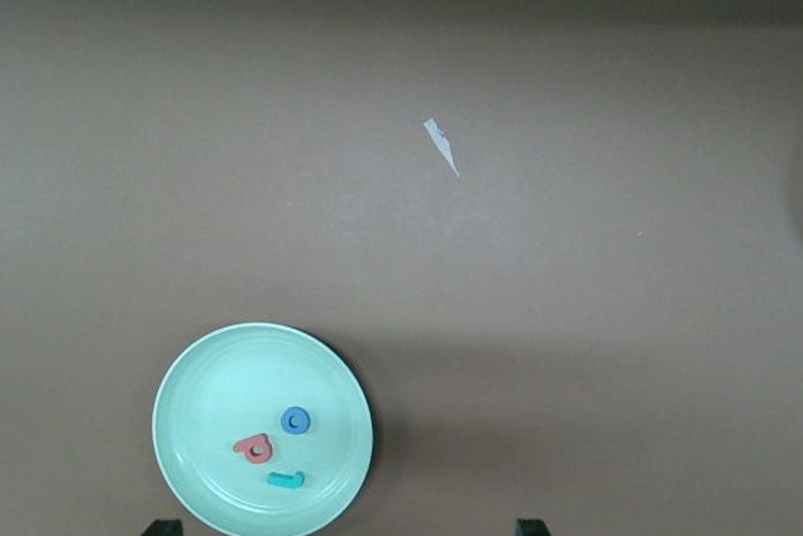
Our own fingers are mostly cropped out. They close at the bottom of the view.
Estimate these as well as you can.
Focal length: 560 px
Please say distance from gripper finger tip until the green plate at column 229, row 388. Roughly is fine.
Answer:
15in
